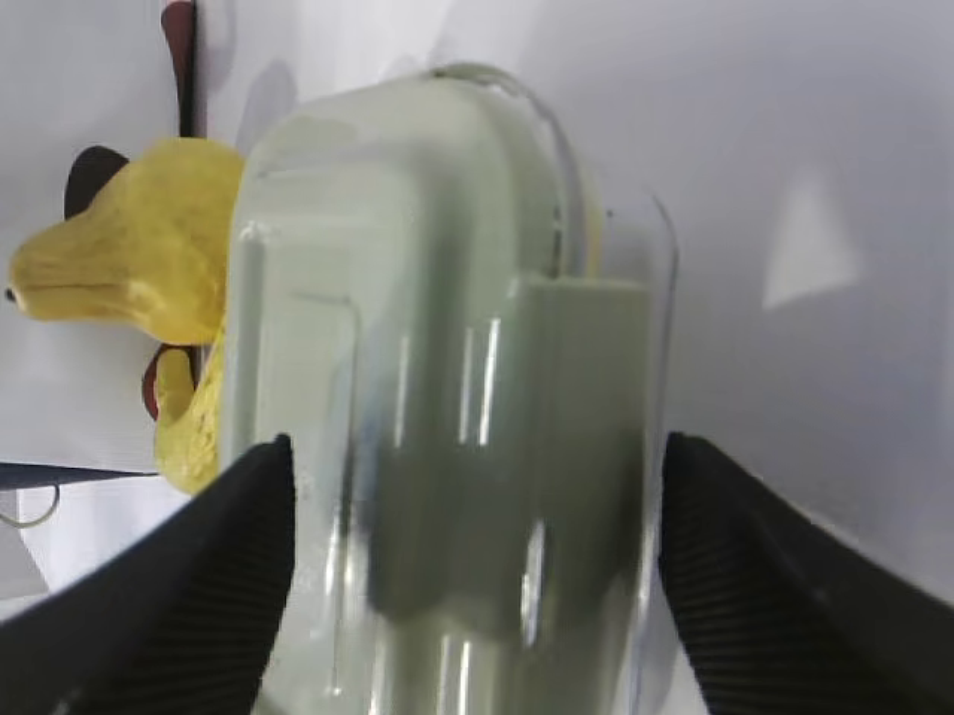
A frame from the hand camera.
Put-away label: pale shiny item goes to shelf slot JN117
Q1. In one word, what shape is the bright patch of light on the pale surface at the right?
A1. Triangle

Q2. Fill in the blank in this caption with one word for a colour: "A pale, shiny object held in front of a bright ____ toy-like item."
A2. Yellow

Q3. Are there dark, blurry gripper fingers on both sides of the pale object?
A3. Yes, a dark, blurry finger can be seen on each side of it.

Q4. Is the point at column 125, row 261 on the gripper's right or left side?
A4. left

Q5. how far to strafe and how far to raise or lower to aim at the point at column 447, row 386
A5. 0.1 in to the left, then 0.9 in up

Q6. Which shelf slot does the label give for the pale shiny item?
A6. The label gives shelf slot JN117.

